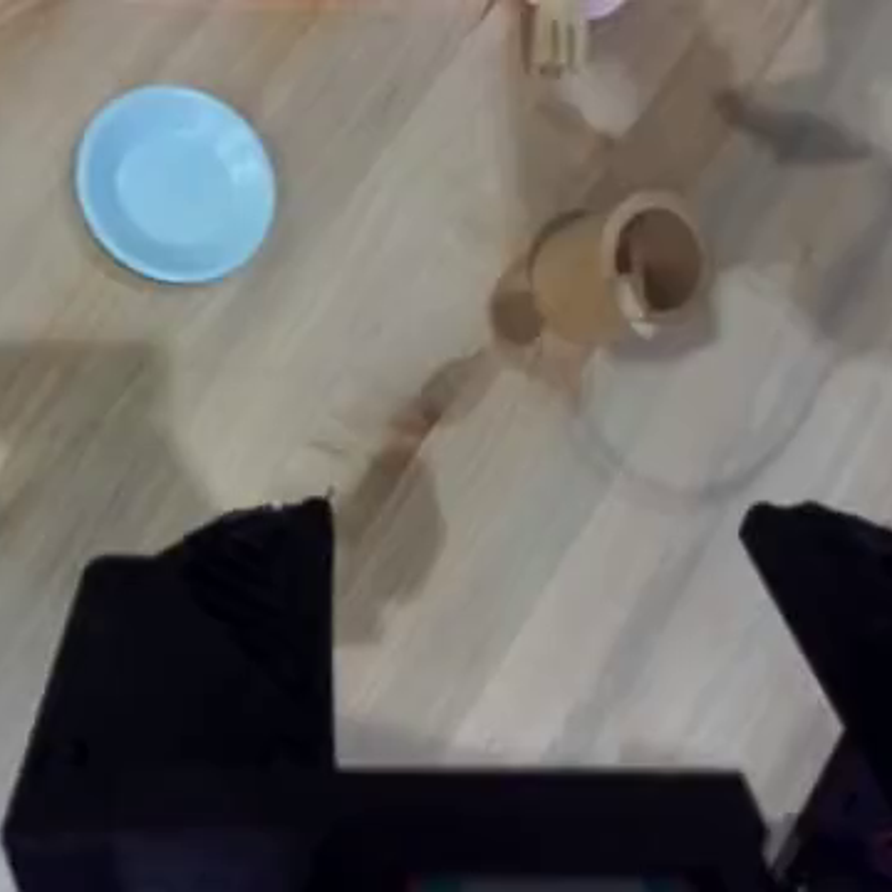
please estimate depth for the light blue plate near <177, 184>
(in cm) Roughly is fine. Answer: ~37 cm.
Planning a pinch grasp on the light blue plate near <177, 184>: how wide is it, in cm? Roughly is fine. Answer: ~8 cm.
